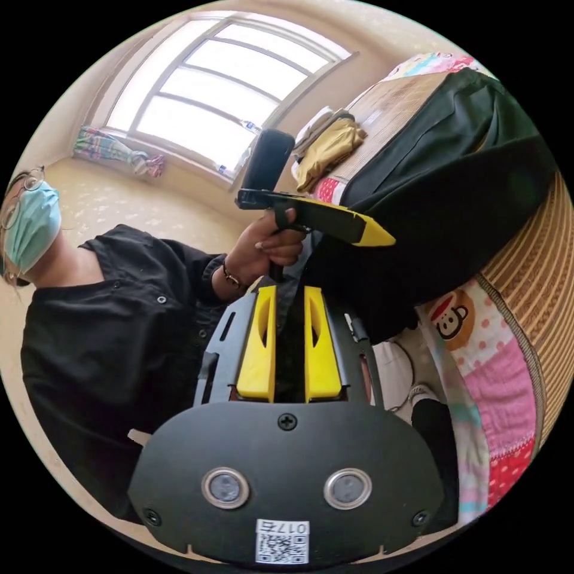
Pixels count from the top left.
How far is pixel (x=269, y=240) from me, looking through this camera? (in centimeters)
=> About 19.4 centimeters.
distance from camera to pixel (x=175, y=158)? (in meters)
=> 0.999 meters.
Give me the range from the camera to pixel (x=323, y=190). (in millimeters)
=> The depth is 490 millimeters.
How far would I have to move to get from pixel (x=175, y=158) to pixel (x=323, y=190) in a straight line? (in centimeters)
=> My estimate is 148.2 centimeters.
